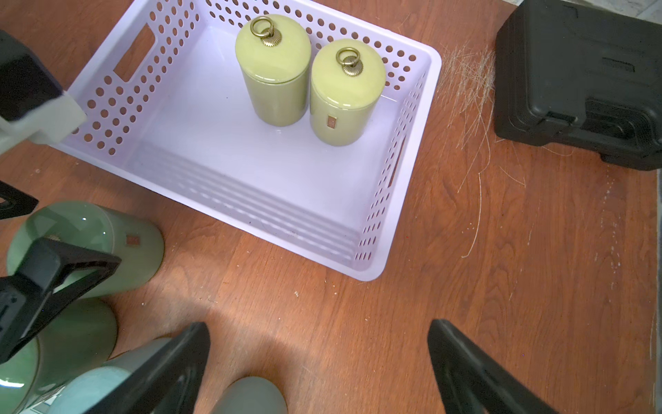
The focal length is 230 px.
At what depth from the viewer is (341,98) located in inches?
9.20

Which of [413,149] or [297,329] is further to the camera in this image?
[297,329]

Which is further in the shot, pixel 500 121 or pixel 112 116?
pixel 500 121

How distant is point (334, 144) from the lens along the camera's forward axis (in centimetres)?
30.5

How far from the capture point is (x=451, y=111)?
0.340 m

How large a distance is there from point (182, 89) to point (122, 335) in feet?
0.942

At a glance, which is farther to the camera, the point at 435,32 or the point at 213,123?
the point at 435,32

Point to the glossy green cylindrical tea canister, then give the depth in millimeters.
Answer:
[143,250], 236 millimeters

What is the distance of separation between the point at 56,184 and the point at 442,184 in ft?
1.582

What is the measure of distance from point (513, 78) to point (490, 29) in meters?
0.136

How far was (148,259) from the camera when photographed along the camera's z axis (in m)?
0.245

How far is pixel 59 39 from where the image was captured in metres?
0.318

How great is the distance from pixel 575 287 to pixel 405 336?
0.232m

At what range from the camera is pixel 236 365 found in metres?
0.250

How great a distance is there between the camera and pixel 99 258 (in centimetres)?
16.8

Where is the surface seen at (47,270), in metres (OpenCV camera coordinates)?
(-0.165, 0.038, 0.139)

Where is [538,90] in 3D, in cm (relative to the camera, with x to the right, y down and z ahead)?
(26.2, -12.7, 27.9)

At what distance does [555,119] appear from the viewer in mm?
281
